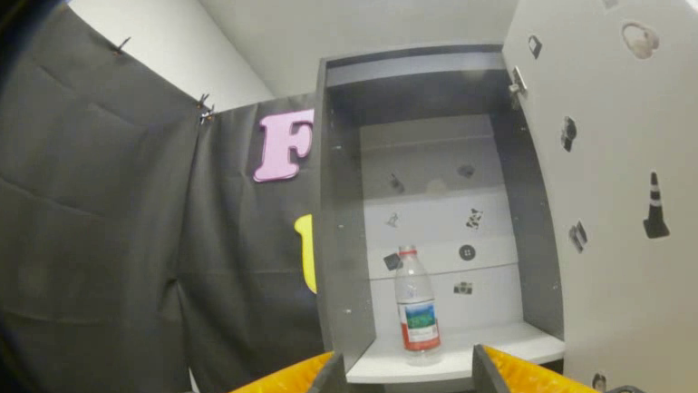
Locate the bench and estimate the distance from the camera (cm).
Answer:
I can't see the bench here.
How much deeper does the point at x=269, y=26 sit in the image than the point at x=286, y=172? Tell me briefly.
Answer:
91 cm more distance.
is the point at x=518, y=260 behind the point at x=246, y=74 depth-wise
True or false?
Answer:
False.
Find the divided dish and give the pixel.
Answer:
I can't spot any divided dish.
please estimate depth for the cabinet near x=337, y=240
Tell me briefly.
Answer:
I'd estimate 49 cm.
